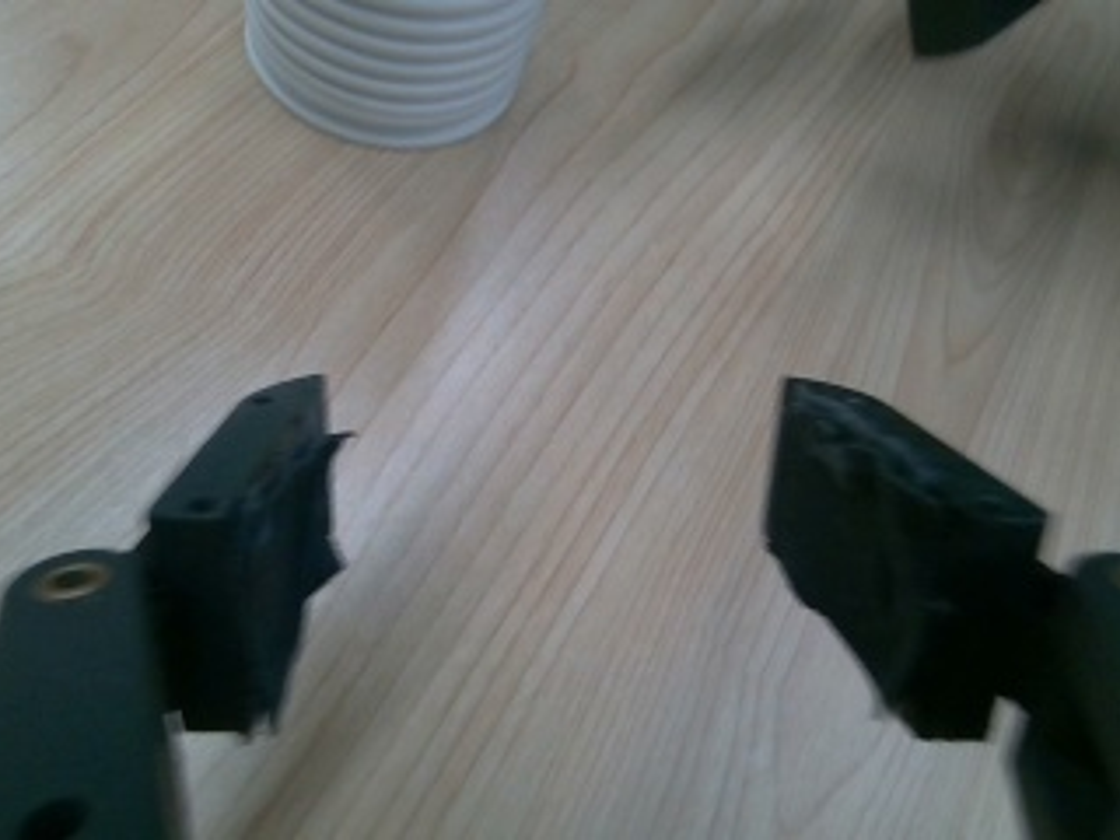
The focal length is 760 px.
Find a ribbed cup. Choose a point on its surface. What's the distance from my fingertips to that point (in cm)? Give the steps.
Where the fingertips would meet: at (543, 433), depth ≈ 11.2 cm
Ribbed cup: at (390, 68), depth ≈ 16.9 cm
Ahead = object depth - fingertip depth = 16.9 - 11.2 = 5.7 cm
Right of the fingertips ≈ -2.9 cm
Down from the fingertips ≈ -8.1 cm
Total distance = √(ahead² + right² + down²) = √(5.7² + (-2.9)² + (-8.1)²) = 10.3 cm
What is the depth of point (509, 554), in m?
0.148
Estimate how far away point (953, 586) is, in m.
0.069
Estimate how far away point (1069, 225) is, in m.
0.229
